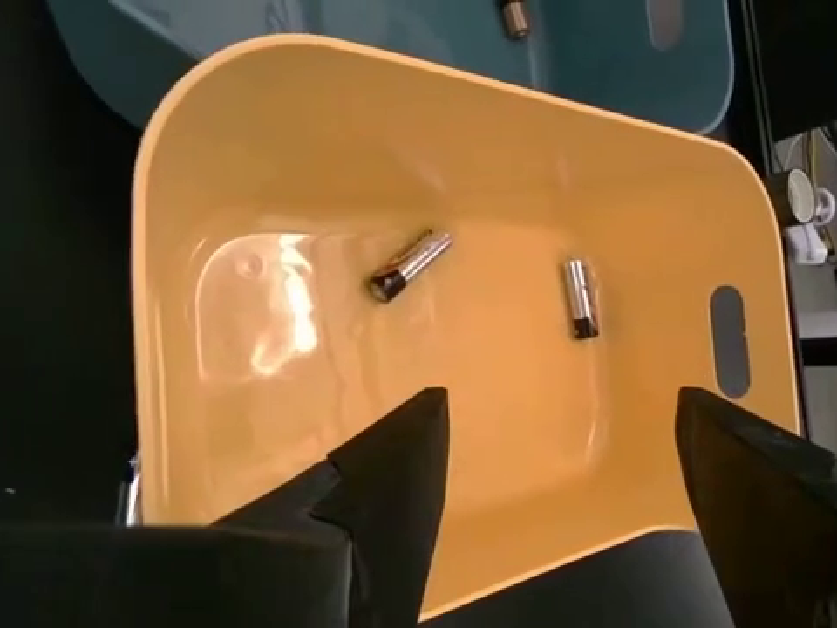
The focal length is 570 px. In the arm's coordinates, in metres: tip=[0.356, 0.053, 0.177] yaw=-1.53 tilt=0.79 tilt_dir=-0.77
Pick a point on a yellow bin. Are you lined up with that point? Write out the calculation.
Yellow bin: at (330, 145)
Where the gripper would land, going straight down: (290, 407)
Error right in the image ~ -0.011 m (as if seen from straight overhead; perspective puts the point's pixel right of the landing spot)
Error up in the image ~ 0.093 m
Image right, in the arm's axes = (cos(yaw), sin(yaw)) = (cos(-1.53), sin(-1.53)) = (0.041, -0.999)
Image up, in the arm's axes = (-sin(yaw), cos(yaw)) = (0.999, 0.041)
Move = error right * image right + error up * image up = -0.011 * (0.041, -0.999) + 0.093 * (0.999, 0.041) = (0.092, 0.015) m
Target = tip + move = (0.356, 0.053) + (0.092, 0.015) = (0.448, 0.068) m
Length of the move = sqrt(0.092**2 + 0.015**2) = 0.093 m
Lined up (within 0.02 m)? 0.093 >= 0.02, so no
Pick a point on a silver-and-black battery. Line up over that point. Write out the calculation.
Silver-and-black battery: at (578, 278)
Where the gripper would land, going straight down: (290, 407)
Error right in the image ~ 0.164 m
Error up in the image ~ 0.078 m
Image right, in the arm's axes = (cos(yaw), sin(yaw)) = (cos(-1.53), sin(-1.53)) = (0.041, -0.999)
Image up, in the arm's axes = (-sin(yaw), cos(yaw)) = (0.999, 0.041)
Move = error right * image right + error up * image up = 0.164 * (0.041, -0.999) + 0.078 * (0.999, 0.041) = (0.085, -0.161) m
Target = tip + move = (0.356, 0.053) + (0.085, -0.161) = (0.441, -0.108) m
Length of the move = sqrt(0.085**2 + (-0.161)**2) = 0.182 m
Lined up before moving (within 0.02 m)? 0.182 >= 0.02, so no
